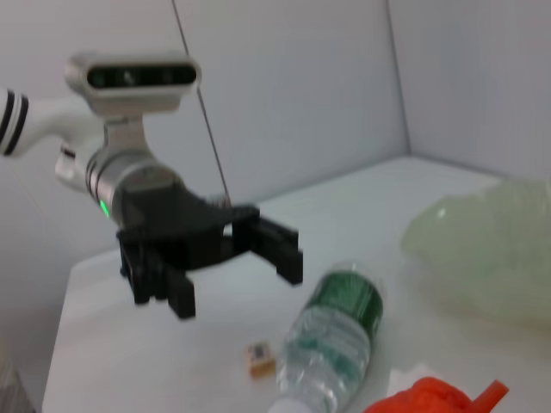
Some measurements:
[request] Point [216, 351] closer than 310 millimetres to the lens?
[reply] No
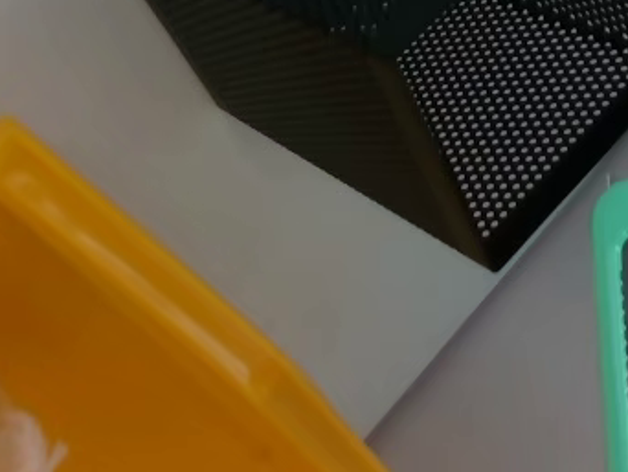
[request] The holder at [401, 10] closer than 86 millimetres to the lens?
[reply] No
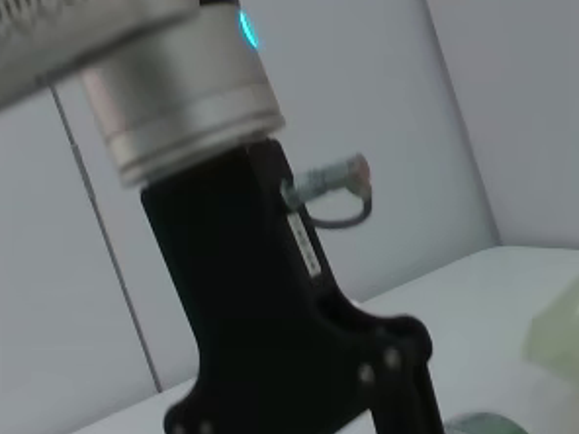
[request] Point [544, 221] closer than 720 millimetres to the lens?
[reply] No
